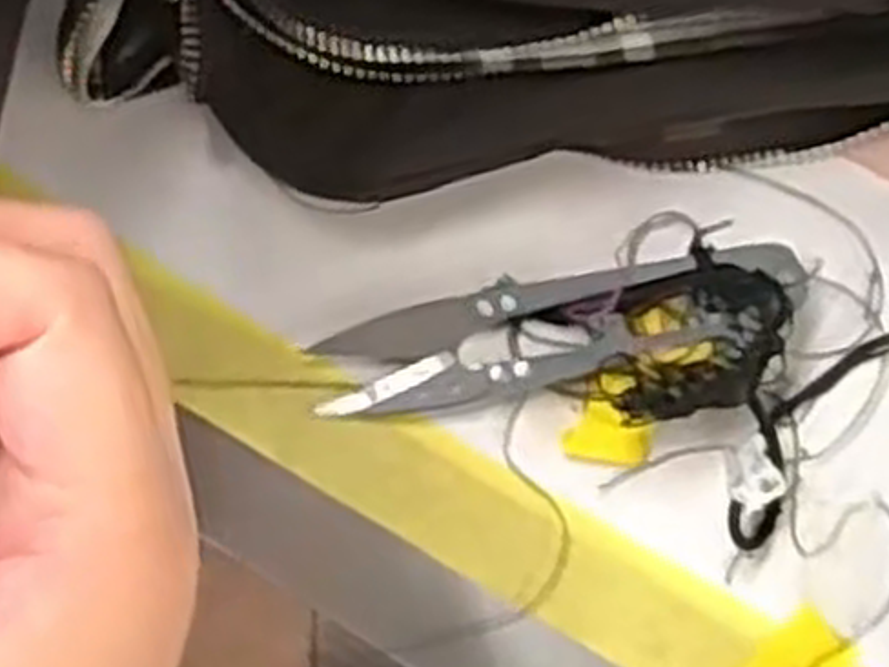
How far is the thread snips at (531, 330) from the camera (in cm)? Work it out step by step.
Opposite edges: (337, 400), (797, 311)
Real span ≈ 9.9 cm
Apparent span = √((797 - 337)² + (400 - 311)²) = 469 px
Focal length ≈ 1460 px
Distance from the camera = focal length · real span / apparent span = 1460 · 9.9 / 469 = 30.8 cm
